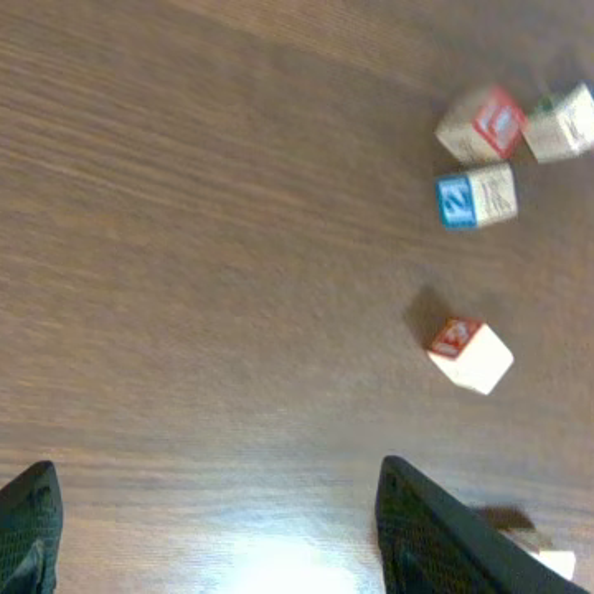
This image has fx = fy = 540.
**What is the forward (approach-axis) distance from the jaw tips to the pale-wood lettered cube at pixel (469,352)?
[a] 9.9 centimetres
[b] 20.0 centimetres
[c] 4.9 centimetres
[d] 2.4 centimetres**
[b] 20.0 centimetres

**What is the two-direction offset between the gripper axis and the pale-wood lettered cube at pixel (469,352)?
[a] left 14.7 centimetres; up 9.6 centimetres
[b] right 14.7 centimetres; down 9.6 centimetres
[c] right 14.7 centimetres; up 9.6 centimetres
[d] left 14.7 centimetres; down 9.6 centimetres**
[b] right 14.7 centimetres; down 9.6 centimetres

